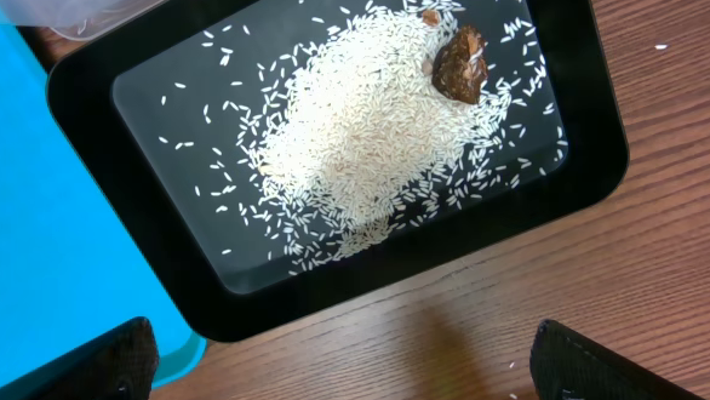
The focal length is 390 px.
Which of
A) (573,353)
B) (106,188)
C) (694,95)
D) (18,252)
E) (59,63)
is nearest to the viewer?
(573,353)

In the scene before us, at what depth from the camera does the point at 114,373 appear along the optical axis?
0.077 m

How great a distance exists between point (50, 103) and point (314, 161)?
144mm

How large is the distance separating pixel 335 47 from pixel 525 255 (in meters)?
0.184

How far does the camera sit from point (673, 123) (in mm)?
243

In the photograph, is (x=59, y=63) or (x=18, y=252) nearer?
(x=59, y=63)

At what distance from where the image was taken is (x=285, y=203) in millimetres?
256

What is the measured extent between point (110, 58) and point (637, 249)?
34.8 cm

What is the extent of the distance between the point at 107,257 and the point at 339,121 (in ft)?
0.618

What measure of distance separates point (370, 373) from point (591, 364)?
0.816 feet

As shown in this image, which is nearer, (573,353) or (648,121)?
(573,353)

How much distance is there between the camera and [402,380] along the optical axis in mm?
302

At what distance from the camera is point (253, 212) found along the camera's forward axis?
25.8 cm

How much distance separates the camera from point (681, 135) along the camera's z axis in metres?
0.246

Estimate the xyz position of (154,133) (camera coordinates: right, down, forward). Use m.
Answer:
(-0.126, -0.042, 0.242)

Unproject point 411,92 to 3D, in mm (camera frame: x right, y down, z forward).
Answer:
(33, -63, 233)

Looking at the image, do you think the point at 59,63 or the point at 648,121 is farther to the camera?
the point at 648,121

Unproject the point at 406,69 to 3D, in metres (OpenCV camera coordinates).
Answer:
(0.030, -0.076, 0.230)

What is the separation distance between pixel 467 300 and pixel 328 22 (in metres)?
0.204

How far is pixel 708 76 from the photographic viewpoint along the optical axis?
23.5 centimetres

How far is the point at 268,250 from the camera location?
267 millimetres

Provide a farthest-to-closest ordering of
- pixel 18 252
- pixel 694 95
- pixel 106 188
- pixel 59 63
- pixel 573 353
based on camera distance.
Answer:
pixel 18 252
pixel 694 95
pixel 106 188
pixel 59 63
pixel 573 353

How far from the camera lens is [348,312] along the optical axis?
28.4 centimetres
